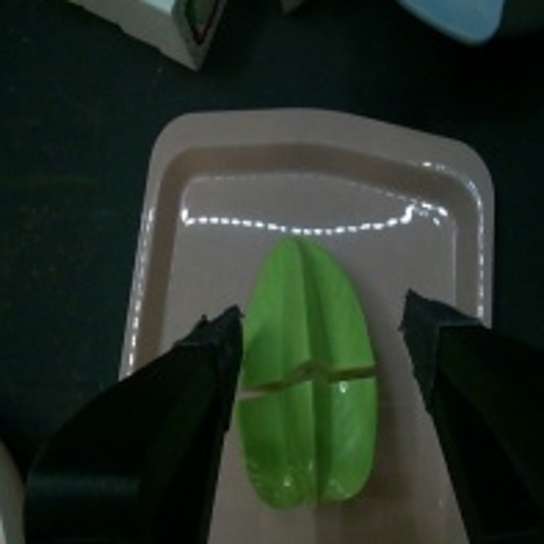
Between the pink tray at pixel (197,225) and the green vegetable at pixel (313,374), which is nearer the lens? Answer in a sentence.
Between the green vegetable at pixel (313,374) and the pink tray at pixel (197,225), the one closer to the camera is the green vegetable.

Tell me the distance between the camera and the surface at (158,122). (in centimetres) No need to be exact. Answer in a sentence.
The camera sees the surface at (158,122) at a depth of 25cm.

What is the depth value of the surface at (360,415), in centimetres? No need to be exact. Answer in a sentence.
The estimated depth of the surface at (360,415) from the camera is 16cm.

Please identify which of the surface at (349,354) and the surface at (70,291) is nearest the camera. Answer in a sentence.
Depth-wise, of the surface at (349,354) and the surface at (70,291), the nearer is the surface at (349,354).

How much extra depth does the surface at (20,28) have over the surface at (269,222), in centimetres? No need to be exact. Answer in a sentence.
The depth of the surface at (20,28) exceeds that of the surface at (269,222) by 4cm.

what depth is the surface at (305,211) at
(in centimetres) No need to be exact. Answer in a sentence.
Along the camera's viewing axis, the surface at (305,211) is 22cm out.

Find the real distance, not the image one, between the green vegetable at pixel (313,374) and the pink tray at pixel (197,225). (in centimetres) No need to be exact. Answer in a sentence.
The real-world distance between the green vegetable at pixel (313,374) and the pink tray at pixel (197,225) is approximately 10cm.

